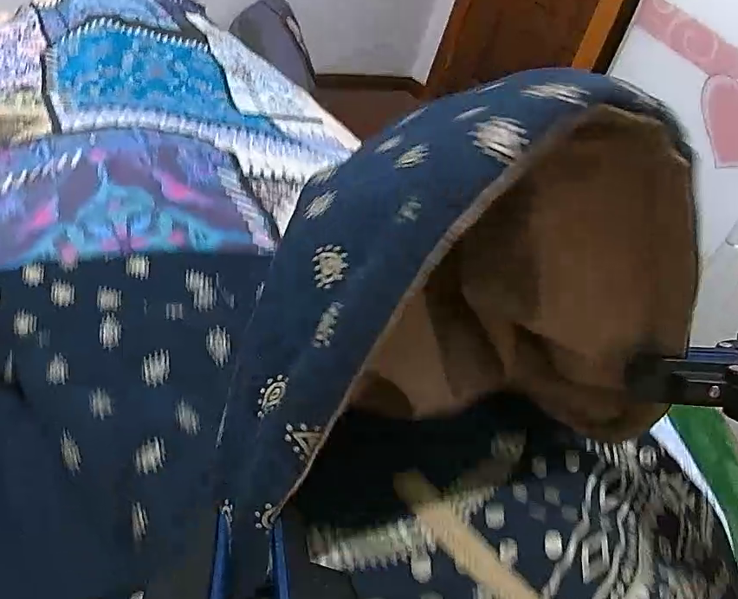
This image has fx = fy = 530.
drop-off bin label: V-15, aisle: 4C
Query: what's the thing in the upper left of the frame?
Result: It's a colorful patchwork-style bed cover.
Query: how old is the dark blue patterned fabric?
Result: Can't tell from a photo.
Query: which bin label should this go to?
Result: Bin V-15.
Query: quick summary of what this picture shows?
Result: A navy patterned cloth with a brown underside is held up by a gripper over a bed, with another dark patterned cloth below it.
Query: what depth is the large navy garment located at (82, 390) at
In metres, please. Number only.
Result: 0.188
